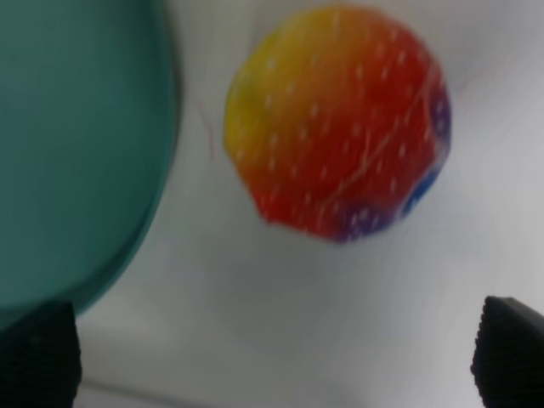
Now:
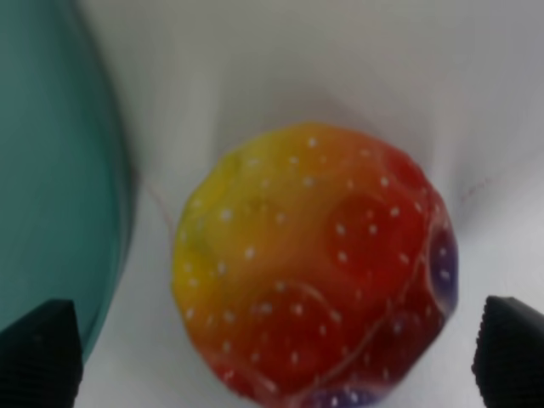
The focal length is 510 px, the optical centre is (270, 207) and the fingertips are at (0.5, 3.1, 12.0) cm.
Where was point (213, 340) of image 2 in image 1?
[260, 165]
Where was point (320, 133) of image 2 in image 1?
[342, 11]
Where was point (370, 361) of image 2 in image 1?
[381, 171]
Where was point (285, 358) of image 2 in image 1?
[317, 170]
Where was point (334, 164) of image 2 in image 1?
[354, 27]
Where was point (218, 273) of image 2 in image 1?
[265, 109]
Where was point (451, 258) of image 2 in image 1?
[446, 112]
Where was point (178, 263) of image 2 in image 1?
[230, 121]
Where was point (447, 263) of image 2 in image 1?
[443, 115]
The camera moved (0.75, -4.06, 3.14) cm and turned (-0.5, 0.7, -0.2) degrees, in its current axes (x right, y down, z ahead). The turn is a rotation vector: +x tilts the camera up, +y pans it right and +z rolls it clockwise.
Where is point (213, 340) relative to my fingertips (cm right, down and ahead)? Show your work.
Match in image 1: (260, 165)
Lens distortion: small
With the camera's turn undone = (260, 165) rotated by (0.5, -0.7, 0.2) degrees = (254, 160)
Disparity in y = 160 - 340 = -180 px
Pixels from centre = 160 - 207 = -47 px
Depth = (focal length * move down - pixels from centre * move ahead) / disparity = (510 * (-4.06) - (-47) * 3.14) / (-180) = (-2070.6 - (-147.58)) / (-180) = -1923.02 / (-180) = 10.7 cm
Right of the camera = (x - centre x) * depth / focal length = (213 - 270) * 10.7 / 510 = -1.2 cm
Down from the camera = (y - centre y) * depth / focal length = (340 - 207) * 10.7 / 510 = 2.8 cm
From the fingertips = (right, down, depth) - fingertips = (-1.2, 2.8, 10.7) - (0.5, 3.1, 12.0) = (-1.7, -0.3, -1.3) cm
Between the fingers? yes
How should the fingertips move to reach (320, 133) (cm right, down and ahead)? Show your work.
Match in image 1: (342, 11)
Lens distortion: small
With the camera's turn undone = (342, 11) rotated by (0.5, -0.7, 0.2) degrees = (337, 6)
Disparity in y = 6 - 133 = -127 px
Pixels from centre = 6 - 207 = -201 px
Depth = (focal length * move down - pixels from centre * move ahead) / disparity = (510 * (-4.06) - (-201) * 3.14) / (-127) = (-2070.6 - (-631.14)) / (-127) = -1439.46 / (-127) = 11.3 cm
Right of the camera = (x - centre x) * depth / focal length = (320 - 270) * 11.3 / 510 = 1.1 cm
Down from the camera = (y - centre y) * depth / focal length = (133 - 207) * 11.3 / 510 = -1.6 cm
From the fingertips = (right, down, depth) - fingertips = (1.1, -1.6, 11.3) - (0.5, 3.1, 12.0) = (0.6, -4.7, -0.7) cm
Between the fingers? no
